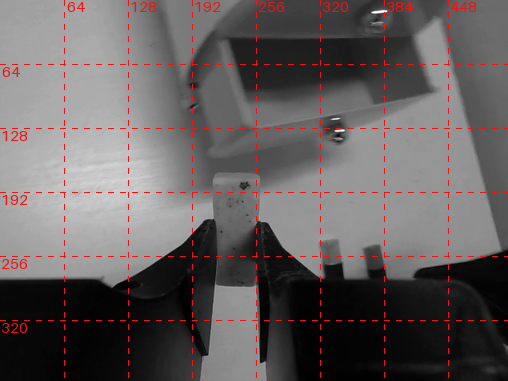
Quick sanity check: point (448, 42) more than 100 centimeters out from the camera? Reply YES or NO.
NO
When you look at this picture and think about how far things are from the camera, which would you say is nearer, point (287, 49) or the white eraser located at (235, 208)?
the white eraser located at (235, 208)
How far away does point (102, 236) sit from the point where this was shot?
32.4 centimeters
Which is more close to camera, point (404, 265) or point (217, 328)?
point (217, 328)
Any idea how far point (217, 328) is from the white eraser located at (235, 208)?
26.7 centimeters
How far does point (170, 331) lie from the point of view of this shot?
6.6 centimeters
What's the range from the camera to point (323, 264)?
42.8 centimeters
